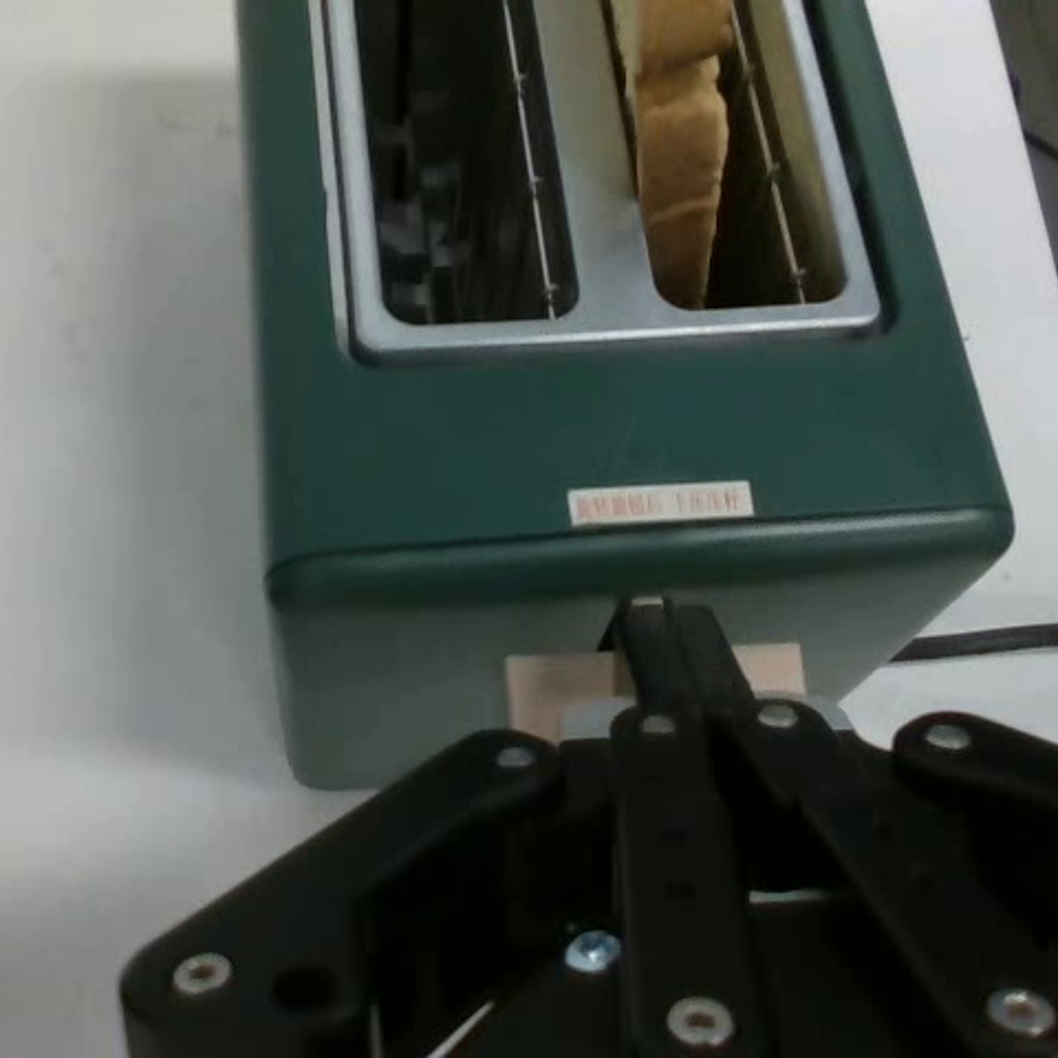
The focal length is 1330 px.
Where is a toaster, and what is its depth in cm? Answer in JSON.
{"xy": [516, 441], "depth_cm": 22.0}
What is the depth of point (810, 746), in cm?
14.2
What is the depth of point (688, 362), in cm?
22.8
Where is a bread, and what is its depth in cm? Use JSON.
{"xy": [673, 42], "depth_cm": 22.0}
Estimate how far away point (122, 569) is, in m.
0.373
